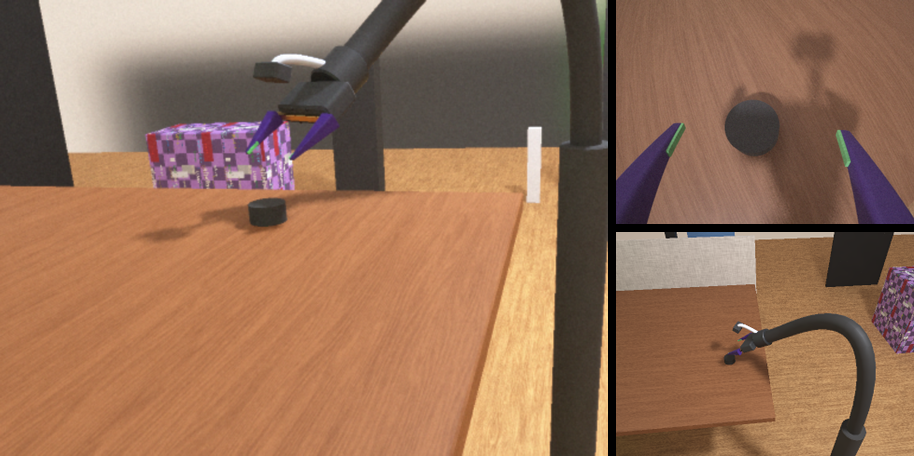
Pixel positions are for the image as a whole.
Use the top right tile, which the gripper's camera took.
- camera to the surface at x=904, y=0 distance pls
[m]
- 0.299 meters
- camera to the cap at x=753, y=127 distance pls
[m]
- 0.171 meters
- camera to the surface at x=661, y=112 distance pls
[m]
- 0.213 meters
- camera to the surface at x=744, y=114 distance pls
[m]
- 0.176 meters
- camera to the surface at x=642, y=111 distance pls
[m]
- 0.216 meters
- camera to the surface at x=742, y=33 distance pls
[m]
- 0.252 meters
